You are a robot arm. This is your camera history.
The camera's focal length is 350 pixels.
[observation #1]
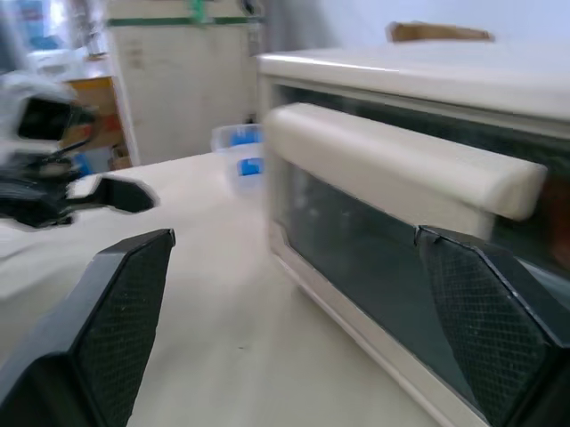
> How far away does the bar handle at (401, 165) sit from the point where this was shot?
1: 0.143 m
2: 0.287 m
1
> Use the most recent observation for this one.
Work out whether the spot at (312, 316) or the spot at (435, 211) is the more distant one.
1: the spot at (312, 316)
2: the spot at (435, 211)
1
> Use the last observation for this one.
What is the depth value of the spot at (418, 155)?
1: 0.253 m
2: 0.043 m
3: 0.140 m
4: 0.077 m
3
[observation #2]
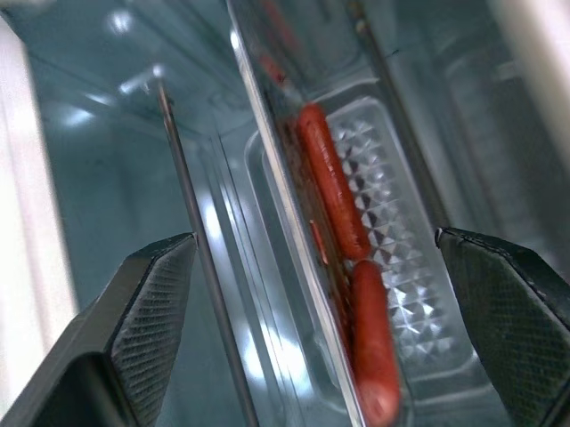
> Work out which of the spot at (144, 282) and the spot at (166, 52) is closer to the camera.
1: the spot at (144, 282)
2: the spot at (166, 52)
1
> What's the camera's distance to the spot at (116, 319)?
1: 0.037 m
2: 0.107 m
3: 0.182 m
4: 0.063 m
4
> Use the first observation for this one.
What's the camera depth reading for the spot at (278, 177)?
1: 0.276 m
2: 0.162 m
1
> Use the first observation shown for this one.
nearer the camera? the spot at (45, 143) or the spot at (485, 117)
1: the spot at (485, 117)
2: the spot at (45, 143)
1
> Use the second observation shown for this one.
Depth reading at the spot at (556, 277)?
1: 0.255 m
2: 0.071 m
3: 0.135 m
2
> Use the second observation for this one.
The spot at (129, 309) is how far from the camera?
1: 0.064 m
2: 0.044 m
1
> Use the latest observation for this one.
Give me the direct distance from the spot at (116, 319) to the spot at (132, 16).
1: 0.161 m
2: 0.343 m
1
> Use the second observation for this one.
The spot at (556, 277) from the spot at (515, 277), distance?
0.010 m
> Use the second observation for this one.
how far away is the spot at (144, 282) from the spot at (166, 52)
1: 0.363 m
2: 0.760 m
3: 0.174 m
3
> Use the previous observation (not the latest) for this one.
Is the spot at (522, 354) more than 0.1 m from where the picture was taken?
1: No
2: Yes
1
